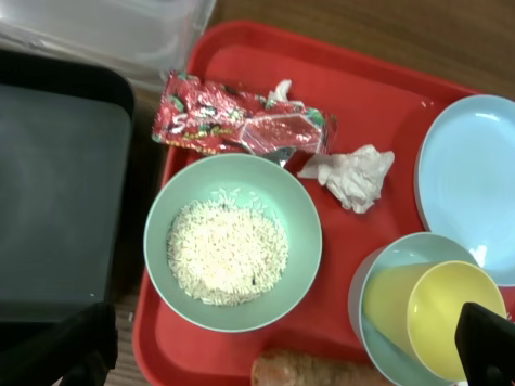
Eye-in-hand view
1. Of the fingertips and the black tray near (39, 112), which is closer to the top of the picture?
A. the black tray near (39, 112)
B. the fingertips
A
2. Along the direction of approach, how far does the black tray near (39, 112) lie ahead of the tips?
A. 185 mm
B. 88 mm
A
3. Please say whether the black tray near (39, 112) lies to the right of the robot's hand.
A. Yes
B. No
B
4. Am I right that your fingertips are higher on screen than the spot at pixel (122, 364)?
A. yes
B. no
A
